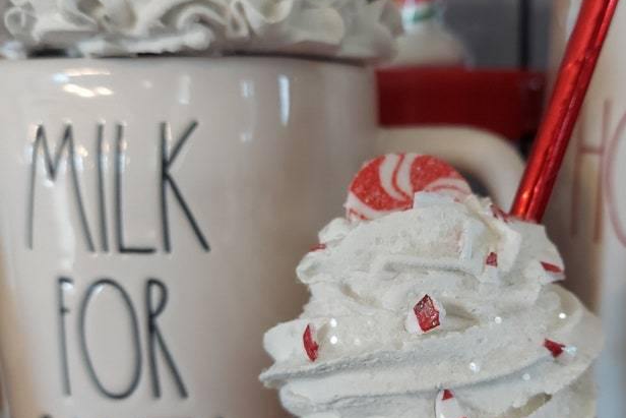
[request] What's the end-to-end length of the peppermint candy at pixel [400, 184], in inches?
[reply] 0.9 in
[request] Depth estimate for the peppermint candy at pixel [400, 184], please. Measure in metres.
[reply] 0.255 m
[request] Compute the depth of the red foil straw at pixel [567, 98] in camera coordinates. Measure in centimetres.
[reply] 26.2 cm
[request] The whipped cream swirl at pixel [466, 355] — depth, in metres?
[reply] 0.236 m
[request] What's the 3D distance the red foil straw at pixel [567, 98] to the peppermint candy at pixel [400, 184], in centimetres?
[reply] 3.9 cm
